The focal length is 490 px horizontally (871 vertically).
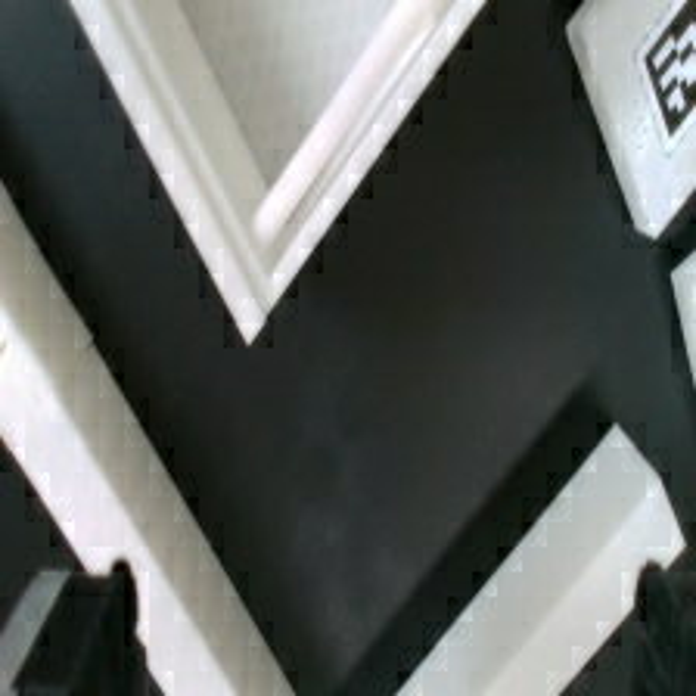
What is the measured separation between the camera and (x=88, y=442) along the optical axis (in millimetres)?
170

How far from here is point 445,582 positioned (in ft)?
0.701

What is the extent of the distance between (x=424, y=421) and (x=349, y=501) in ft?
0.120

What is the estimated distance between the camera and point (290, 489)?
0.669ft

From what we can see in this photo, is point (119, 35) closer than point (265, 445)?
Yes

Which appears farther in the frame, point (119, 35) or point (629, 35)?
point (629, 35)

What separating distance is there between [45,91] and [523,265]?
0.180m

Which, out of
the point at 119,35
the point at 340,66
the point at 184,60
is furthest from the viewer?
the point at 340,66

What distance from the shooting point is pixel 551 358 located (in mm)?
199

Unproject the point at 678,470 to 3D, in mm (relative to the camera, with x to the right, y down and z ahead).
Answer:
(139, 31, 210)

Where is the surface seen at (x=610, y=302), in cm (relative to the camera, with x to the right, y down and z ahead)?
(10.3, -0.9, 19.7)

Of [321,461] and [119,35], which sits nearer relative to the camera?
[119,35]

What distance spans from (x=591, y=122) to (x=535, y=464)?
0.079 m

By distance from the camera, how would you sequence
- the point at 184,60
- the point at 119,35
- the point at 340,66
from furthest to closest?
the point at 340,66, the point at 184,60, the point at 119,35

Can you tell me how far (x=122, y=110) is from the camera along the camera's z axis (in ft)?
0.582

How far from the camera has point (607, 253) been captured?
0.193 metres

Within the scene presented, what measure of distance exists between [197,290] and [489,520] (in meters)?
0.131

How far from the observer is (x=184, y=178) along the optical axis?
125 mm

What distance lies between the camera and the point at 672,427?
206 millimetres

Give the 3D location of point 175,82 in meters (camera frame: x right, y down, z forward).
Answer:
(-0.047, -0.039, 0.130)

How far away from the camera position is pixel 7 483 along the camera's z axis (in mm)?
198

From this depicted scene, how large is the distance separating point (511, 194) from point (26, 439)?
179 millimetres

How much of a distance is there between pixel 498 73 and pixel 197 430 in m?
0.140
